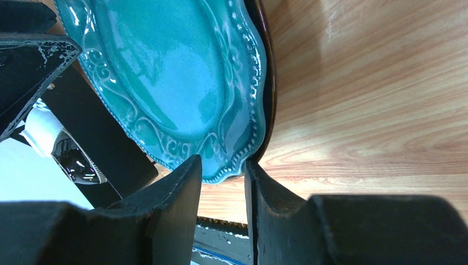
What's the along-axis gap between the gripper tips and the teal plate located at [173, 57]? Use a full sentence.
The gripper's remaining advance to be level with the teal plate located at [173, 57] is 2.5 in.

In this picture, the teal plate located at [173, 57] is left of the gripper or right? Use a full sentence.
Relative to the gripper, the teal plate located at [173, 57] is on the left.

